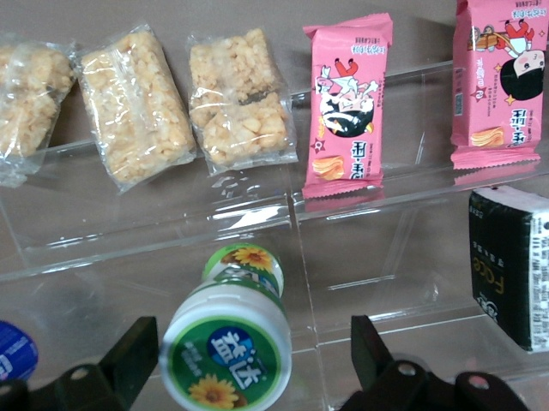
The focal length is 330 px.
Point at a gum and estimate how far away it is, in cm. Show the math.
Location: (227, 356)
Edges: (168, 327), (289, 327)
Size in pixels = 289 − 168 = 121 px
True size ≈ 5.0 cm
Distance from the camera = focal length × true size / size in pixels = 330 × 5.0 / 121 = 13.6 cm
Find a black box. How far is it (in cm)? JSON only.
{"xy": [509, 266], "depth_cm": 16.4}
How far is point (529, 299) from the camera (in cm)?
15.9
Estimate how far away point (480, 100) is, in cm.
21.4
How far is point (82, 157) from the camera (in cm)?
28.2
